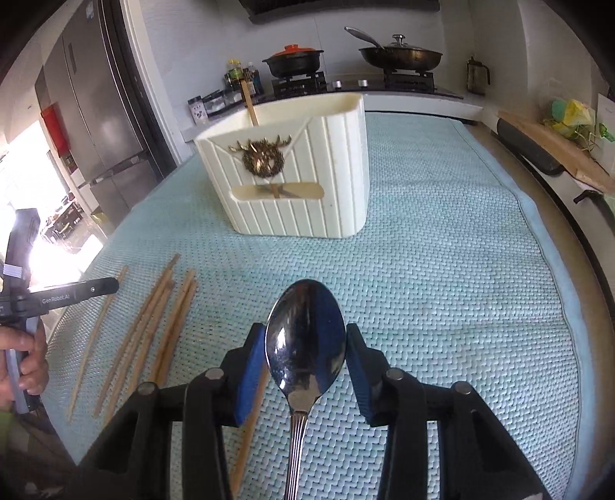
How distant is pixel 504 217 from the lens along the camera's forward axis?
0.703 feet

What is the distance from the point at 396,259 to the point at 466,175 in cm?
22.7

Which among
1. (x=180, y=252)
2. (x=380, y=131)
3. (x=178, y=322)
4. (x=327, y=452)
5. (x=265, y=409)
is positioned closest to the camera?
(x=327, y=452)

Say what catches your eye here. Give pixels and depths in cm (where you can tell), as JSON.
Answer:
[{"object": "pot", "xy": [294, 62]}, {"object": "metal spoon", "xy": [306, 339], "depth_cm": 10.7}, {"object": "cream ribbed utensil holder", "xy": [300, 181], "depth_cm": 19.7}, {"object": "fridge", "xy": [100, 115]}]

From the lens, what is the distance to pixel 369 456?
0.109 metres

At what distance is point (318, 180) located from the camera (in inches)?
7.53

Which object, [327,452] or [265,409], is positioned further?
[265,409]

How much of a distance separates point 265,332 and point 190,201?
360 millimetres

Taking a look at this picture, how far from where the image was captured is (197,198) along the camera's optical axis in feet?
1.242

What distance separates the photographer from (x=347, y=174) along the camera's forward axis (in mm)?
186

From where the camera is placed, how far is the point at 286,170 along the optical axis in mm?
191

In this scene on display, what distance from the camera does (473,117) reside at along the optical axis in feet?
1.449

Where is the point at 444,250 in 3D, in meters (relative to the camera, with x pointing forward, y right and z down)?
(0.205, 0.139, -0.016)

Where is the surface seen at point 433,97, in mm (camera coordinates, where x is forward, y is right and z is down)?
(474, 373, -486)

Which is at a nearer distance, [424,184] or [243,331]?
[243,331]

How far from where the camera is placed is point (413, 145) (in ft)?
1.239

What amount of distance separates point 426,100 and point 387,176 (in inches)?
16.72

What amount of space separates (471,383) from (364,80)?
830 mm
